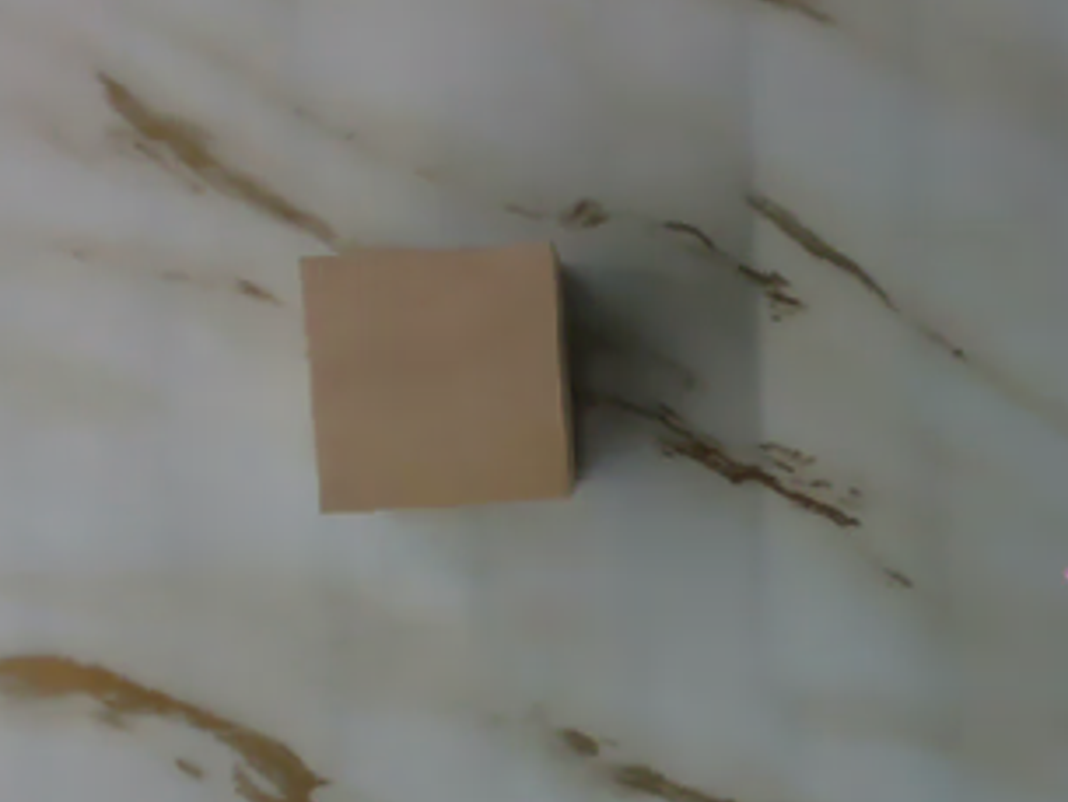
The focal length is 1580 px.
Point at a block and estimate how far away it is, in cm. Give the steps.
Location: (435, 320)
Edge pixels: (429, 252), (448, 506)
Size in the image = sqrt((448 - 429)^2 + (506 - 252)^2) = 255 px
True size: about 5.7 cm
Distance = focal length * true size / size in the image = 1580 * 5.7 / 255 = 35.3 cm
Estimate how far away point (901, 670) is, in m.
0.417
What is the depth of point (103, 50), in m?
0.406
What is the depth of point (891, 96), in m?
0.408
